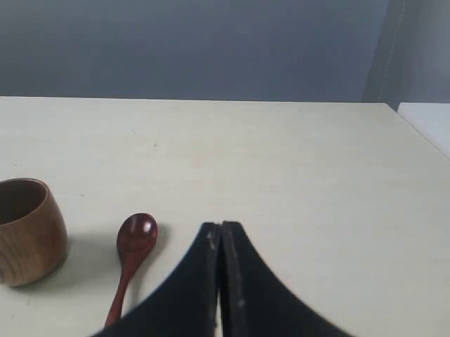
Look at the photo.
> To blur out the reddish-brown wooden cup for privacy, which half of the image can stay sharp, right or left?
right
> Is there more horizontal room between the reddish-brown wooden cup and the right edge of the photo than between it and the left edge?
yes
